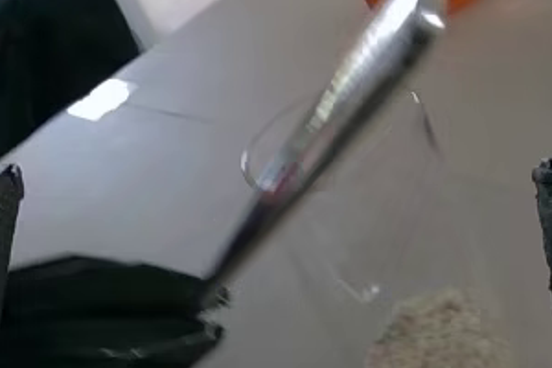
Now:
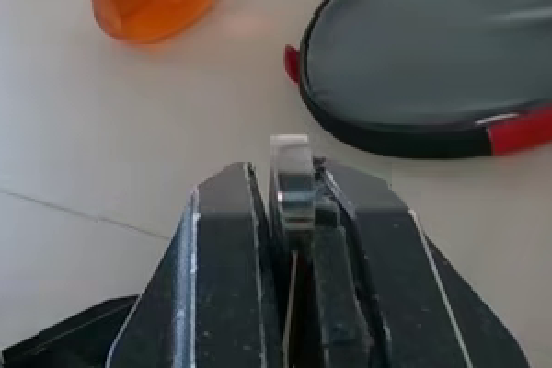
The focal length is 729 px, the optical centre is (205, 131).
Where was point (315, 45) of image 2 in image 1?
out of view
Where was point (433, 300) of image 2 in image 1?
on the gripper
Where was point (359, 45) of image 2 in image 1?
out of view
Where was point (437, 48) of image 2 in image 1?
out of view
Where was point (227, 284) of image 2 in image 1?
on the gripper
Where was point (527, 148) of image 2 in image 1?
out of view
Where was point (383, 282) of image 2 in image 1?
on the gripper
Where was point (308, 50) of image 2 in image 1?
out of view
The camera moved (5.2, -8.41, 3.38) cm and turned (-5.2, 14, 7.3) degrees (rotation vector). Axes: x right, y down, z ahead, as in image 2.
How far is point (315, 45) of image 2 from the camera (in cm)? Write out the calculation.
Same point in image 1: out of view, so can't triangulate
Depth by eye ≈ 43.3 cm
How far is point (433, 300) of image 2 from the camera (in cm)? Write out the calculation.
Same point in image 1: it moves with the camera, so can't triangulate
Depth by eye ≈ 6.6 cm
